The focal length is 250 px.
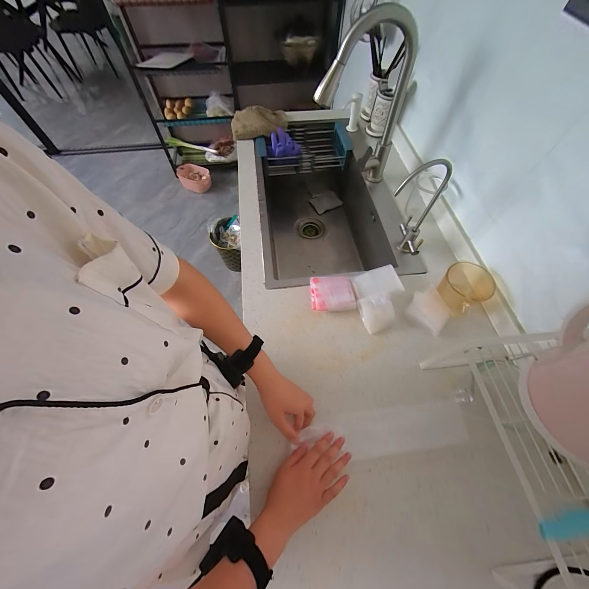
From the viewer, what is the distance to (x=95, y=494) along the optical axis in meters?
0.148

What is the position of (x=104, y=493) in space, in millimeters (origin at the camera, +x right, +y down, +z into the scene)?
(-116, 121, 154)

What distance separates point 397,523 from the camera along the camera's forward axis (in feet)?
1.372

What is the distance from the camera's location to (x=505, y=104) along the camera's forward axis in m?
0.525

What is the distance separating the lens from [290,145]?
910 mm

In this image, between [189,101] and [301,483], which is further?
[189,101]

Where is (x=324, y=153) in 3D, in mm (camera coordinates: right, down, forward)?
(120, -563, 1004)

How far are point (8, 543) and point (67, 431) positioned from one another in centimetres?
4.6

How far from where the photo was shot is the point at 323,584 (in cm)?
39.0

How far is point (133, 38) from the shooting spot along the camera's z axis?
1.487 m

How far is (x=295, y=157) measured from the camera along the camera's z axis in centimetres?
91.9

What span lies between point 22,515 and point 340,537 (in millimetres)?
470

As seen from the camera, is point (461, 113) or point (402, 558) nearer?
point (402, 558)

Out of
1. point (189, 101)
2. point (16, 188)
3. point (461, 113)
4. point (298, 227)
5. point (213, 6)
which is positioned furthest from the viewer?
point (189, 101)

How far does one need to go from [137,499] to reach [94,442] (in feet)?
0.196

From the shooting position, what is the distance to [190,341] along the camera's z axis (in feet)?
0.872

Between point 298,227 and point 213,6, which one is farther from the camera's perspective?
point 213,6

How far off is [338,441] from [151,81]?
226.6cm

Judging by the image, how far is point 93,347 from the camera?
163mm

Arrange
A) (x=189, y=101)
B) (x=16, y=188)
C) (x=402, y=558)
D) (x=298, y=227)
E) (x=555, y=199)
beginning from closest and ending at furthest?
(x=16, y=188) < (x=402, y=558) < (x=555, y=199) < (x=298, y=227) < (x=189, y=101)

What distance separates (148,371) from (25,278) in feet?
0.316

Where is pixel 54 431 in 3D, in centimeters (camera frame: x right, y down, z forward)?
(-13.4, 7.6, 14.0)

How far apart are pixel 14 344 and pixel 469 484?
0.634 meters
